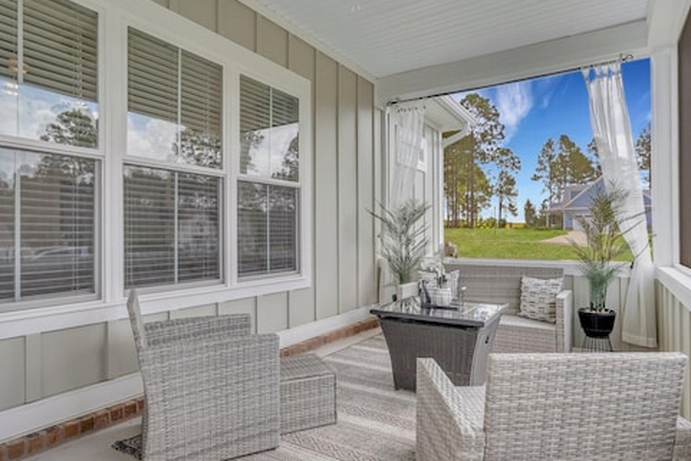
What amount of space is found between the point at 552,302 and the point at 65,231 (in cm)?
395

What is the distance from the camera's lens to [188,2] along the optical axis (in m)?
3.30

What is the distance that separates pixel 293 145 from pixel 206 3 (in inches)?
55.5

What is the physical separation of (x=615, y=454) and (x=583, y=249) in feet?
11.9

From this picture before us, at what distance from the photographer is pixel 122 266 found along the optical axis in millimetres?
2826

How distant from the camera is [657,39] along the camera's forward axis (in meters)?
3.67

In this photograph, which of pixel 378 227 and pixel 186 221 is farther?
pixel 378 227

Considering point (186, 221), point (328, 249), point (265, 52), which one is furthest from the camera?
point (328, 249)

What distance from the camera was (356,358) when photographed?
3.99 m

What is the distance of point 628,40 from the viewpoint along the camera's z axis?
3981 millimetres

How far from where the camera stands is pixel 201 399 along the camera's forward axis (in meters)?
2.13

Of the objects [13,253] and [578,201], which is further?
[578,201]

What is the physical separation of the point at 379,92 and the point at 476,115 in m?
1.83

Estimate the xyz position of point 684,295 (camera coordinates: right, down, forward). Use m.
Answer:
(1.96, 0.38, 2.35)

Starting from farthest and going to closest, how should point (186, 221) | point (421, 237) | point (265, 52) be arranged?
point (421, 237), point (265, 52), point (186, 221)

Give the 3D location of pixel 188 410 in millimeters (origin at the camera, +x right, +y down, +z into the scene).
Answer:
(-778, 898, 2095)

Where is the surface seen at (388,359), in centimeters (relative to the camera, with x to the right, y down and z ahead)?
(41, 123, 392)

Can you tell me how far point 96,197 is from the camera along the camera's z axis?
273 cm

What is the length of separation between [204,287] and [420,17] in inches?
124

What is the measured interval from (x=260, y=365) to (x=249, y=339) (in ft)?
0.52

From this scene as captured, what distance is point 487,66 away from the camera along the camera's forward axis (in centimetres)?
473

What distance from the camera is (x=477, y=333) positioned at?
2812 mm
